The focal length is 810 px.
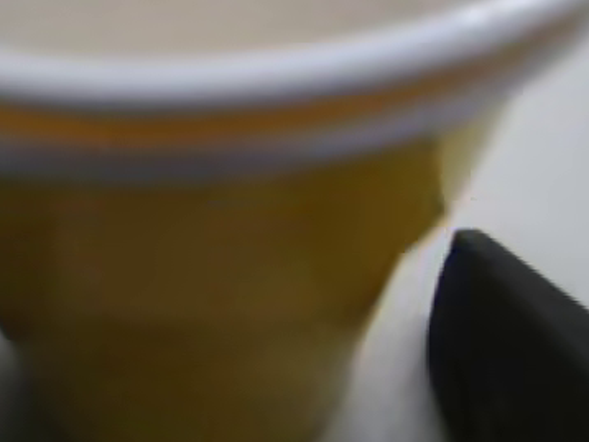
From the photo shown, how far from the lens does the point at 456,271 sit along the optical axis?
115mm

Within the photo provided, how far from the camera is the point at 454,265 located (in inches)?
4.56

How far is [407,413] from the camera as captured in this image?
0.407ft

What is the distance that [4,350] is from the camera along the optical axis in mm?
126

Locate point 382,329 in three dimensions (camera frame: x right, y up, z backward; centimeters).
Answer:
(1.4, -1.7, -13.1)

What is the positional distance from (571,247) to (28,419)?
0.301 ft

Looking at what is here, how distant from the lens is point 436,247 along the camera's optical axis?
0.141 meters

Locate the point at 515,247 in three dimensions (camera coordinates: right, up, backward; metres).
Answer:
(0.037, -0.004, -0.142)

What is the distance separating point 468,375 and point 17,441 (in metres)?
0.064

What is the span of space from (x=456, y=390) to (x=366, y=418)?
0.047ft

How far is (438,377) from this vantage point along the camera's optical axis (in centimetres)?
12.5

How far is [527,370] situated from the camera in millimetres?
97

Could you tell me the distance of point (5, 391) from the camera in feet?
0.399

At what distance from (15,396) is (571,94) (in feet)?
0.383

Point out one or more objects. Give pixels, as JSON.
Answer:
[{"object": "cup", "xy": [175, 322]}]
